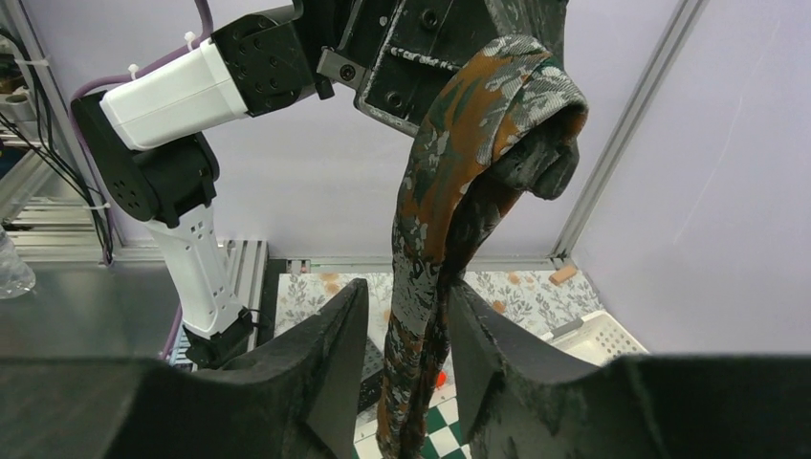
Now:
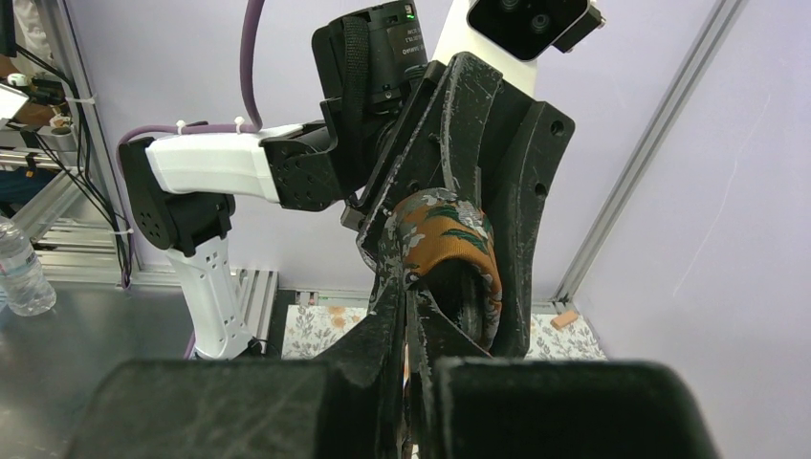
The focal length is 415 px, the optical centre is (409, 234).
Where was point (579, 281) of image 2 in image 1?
[577, 235]
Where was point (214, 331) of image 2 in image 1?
[203, 303]
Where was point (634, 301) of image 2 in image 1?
[634, 252]
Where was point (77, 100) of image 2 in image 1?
[29, 63]
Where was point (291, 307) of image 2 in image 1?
[282, 276]
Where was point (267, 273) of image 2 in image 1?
[255, 243]
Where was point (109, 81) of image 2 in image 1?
[62, 40]
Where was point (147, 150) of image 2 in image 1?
[102, 102]
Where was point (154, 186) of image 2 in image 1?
[120, 147]
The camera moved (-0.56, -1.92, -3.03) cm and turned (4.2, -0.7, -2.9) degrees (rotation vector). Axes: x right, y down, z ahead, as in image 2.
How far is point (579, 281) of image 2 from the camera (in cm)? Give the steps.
In image 1: (577, 235)
Lens distortion: small
With the camera's turn undone = (577, 235) rotated by (-4.2, 0.7, 2.9) degrees = (583, 274)
Shift in y = 274 - 281 = -7 px, too small to triangulate
Depth by eye ~ 104.1 cm
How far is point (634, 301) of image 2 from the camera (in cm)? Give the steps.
In image 1: (634, 252)
Lens distortion: small
With the camera's turn undone = (634, 252) rotated by (-4.2, 0.7, 2.9) degrees = (640, 295)
Shift in x = 640 - 634 = 6 px, too small to triangulate
Depth by eye ~ 85.8 cm
